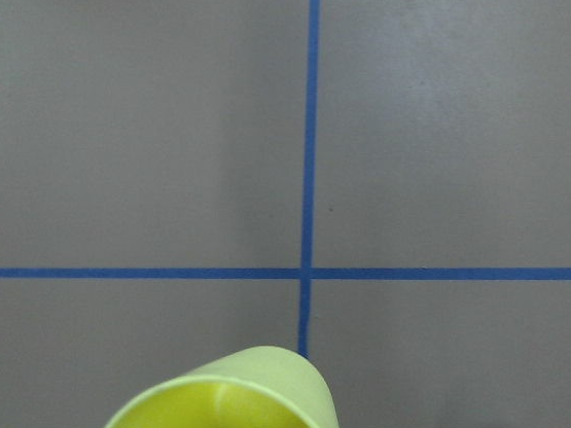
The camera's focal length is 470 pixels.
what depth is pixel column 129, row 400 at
roughly 43.9 cm

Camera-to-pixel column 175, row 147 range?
roughly 46.7 cm

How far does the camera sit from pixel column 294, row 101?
roughly 44.9 cm

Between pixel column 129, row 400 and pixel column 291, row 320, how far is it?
roughly 16.9 cm

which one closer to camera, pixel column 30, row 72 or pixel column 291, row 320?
pixel column 291, row 320

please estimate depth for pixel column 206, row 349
roughly 43.1 cm

